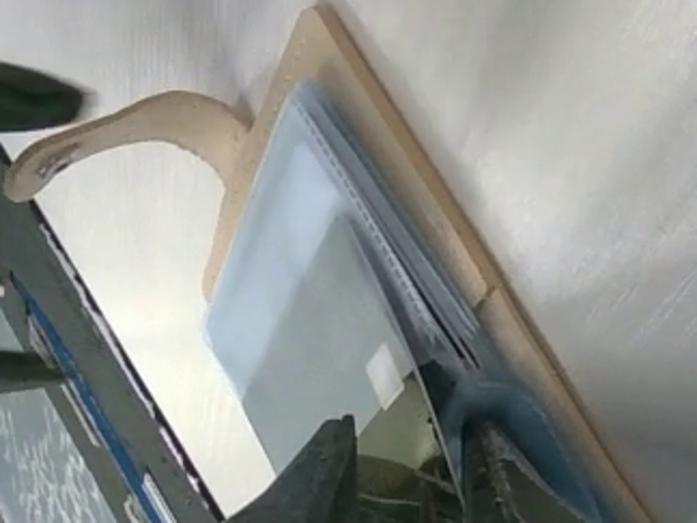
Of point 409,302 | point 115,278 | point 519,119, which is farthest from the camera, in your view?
point 115,278

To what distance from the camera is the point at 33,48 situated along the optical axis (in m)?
0.30

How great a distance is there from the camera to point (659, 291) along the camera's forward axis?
11.3 cm

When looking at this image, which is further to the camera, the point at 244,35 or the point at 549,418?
the point at 244,35

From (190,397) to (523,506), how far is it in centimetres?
19.6

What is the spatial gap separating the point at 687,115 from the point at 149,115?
0.13m

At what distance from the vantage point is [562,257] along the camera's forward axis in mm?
126

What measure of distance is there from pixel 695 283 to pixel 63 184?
257mm

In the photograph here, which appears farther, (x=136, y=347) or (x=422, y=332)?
(x=136, y=347)

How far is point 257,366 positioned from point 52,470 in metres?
0.35

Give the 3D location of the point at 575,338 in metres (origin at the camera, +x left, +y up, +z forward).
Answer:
(-0.032, -0.011, 0.129)

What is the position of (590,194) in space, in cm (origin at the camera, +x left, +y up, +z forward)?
(-3.1, 0.9, 11.8)

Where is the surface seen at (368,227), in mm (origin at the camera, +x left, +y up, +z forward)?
(-4, 5, 151)

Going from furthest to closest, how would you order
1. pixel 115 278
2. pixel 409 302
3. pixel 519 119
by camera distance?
pixel 115 278
pixel 409 302
pixel 519 119

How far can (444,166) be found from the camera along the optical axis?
0.14 m

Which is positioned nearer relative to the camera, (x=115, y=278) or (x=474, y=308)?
(x=474, y=308)

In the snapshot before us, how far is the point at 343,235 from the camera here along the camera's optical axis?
0.517 feet

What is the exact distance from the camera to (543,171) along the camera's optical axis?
4.90 inches

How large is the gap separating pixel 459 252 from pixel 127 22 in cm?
12.4

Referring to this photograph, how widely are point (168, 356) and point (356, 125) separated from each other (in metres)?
0.15

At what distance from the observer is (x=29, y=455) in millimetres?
559

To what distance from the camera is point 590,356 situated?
5.02 inches

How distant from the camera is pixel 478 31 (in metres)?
0.13
